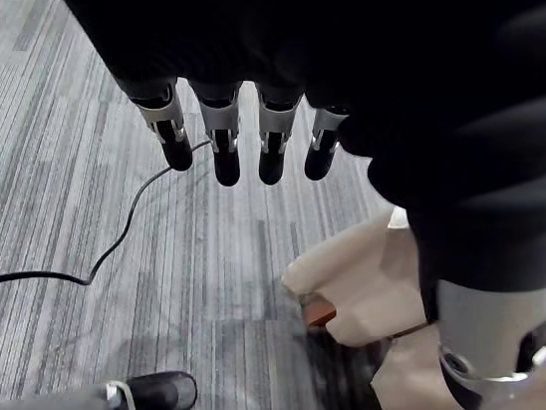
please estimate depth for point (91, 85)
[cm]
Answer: 77.5 cm from the camera.
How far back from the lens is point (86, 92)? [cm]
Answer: It's about 76.2 cm away.
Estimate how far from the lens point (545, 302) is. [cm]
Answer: I'd say 6.2 cm.
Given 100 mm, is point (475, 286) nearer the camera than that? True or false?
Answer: true
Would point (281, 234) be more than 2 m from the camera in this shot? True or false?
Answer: false
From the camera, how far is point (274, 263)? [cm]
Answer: About 63.7 cm from the camera.
